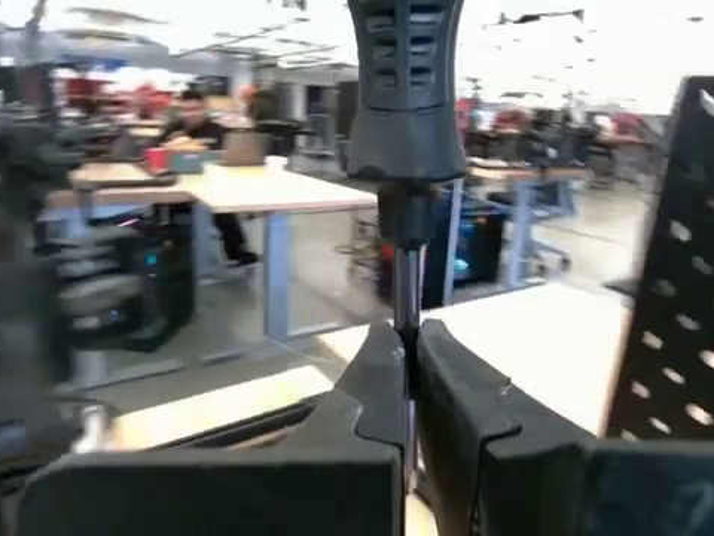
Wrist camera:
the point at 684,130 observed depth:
19.2 centimeters
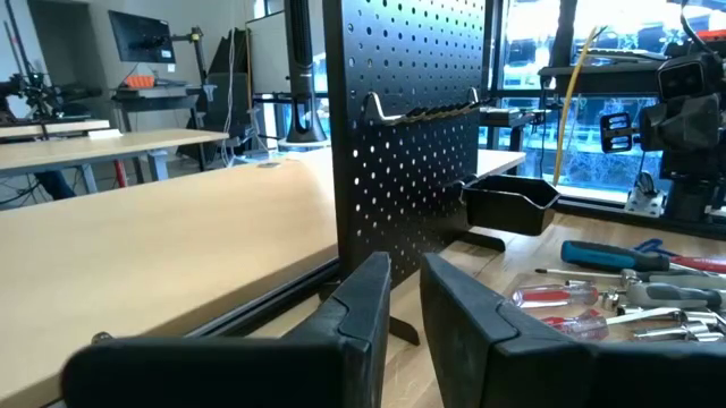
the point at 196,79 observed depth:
342.8 centimeters
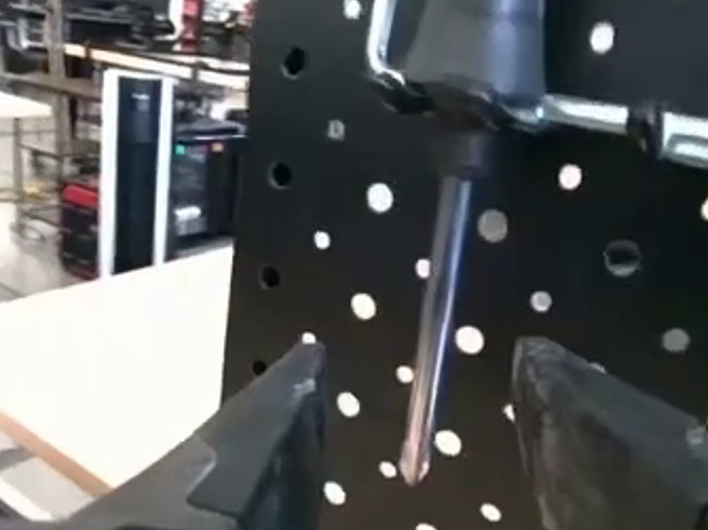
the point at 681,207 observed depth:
11.7 centimeters
